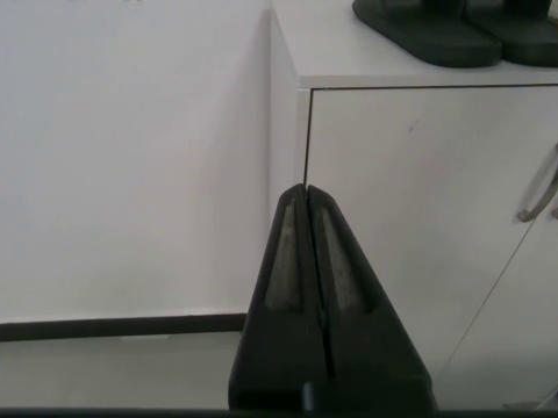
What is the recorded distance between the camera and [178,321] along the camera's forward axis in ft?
2.376

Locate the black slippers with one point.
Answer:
[463,23]

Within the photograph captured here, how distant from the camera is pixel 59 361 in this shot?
70.9cm

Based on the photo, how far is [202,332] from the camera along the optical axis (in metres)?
0.753

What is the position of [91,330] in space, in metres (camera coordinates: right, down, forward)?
(-0.365, 0.236, 0.729)

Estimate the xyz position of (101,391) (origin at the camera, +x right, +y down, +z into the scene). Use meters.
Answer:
(-0.321, 0.332, 0.677)

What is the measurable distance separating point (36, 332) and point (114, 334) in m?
0.146

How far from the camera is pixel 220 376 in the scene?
2.290ft

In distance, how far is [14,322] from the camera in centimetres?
71.0

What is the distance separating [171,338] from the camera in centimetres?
74.5

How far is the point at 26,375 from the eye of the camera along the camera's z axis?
692 millimetres

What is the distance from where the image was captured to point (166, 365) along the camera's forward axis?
709 millimetres
